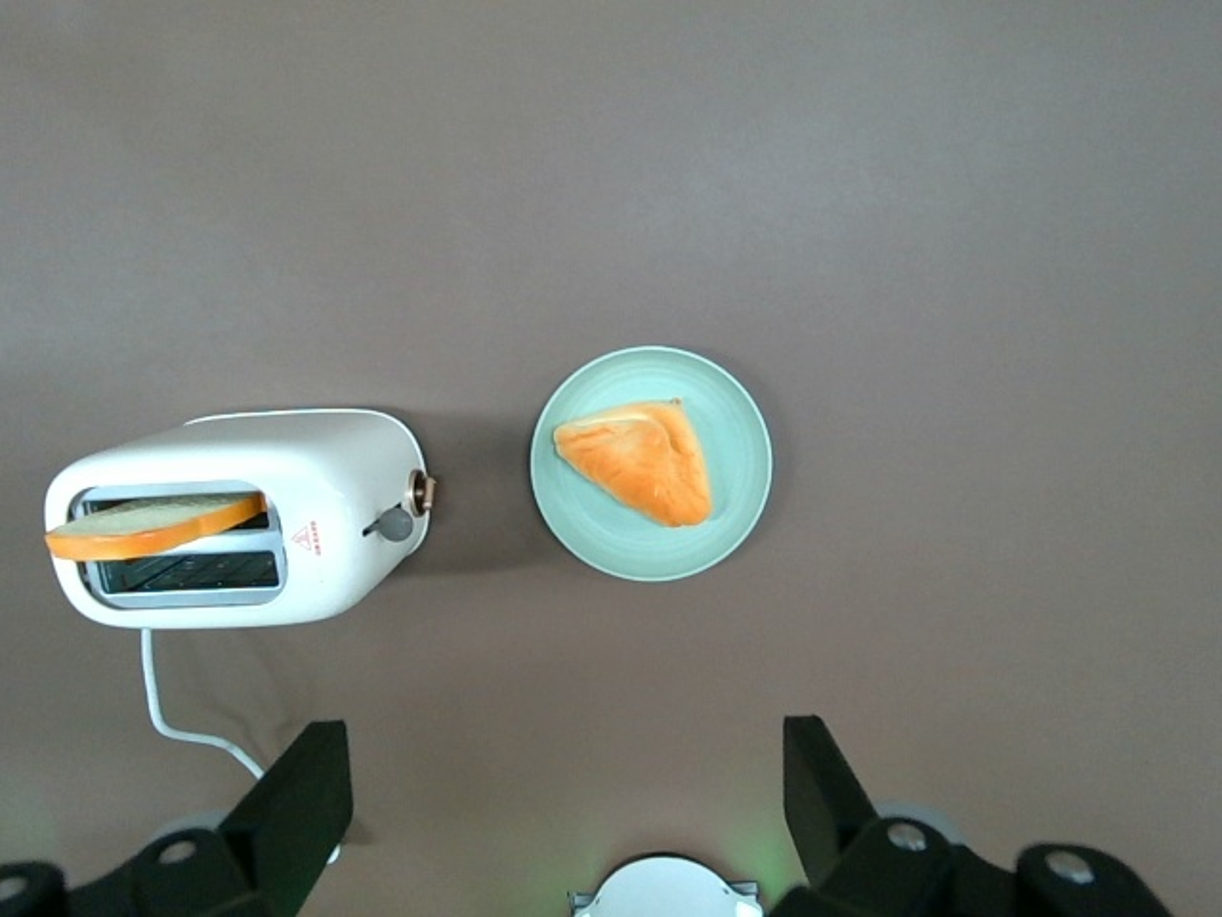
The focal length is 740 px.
For the triangular golden pastry to end up at the small round knob, does it shift right or left?
left

Looking at the gripper camera image, is the triangular golden pastry wider than 0.05 m? Return a boolean.
true

Horizontal position check: is the triangular golden pastry right or left of the toaster in the image?
right

The triangular golden pastry is the destination. Which way should the button be pushed: left or right?
right

